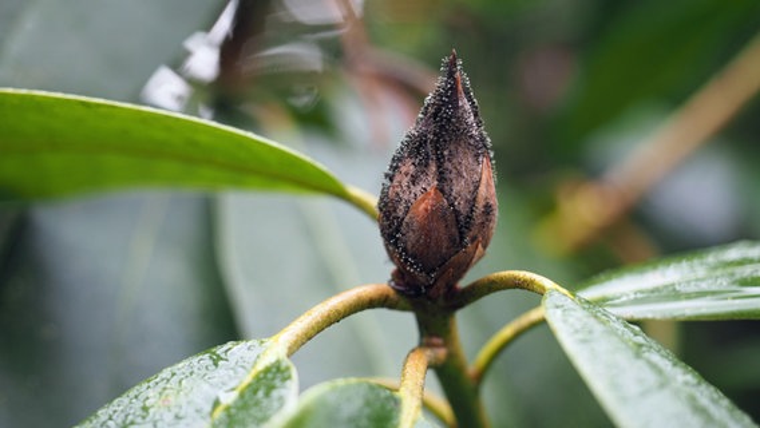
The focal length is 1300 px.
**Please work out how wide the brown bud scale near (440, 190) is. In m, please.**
0.014 metres

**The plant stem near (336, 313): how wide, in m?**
0.003 metres

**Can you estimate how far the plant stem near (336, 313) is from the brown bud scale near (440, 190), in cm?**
2.1 centimetres

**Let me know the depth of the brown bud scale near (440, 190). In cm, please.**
16.7 centimetres

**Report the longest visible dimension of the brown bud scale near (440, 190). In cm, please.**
3.1 centimetres

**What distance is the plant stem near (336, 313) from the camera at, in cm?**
16.6 centimetres

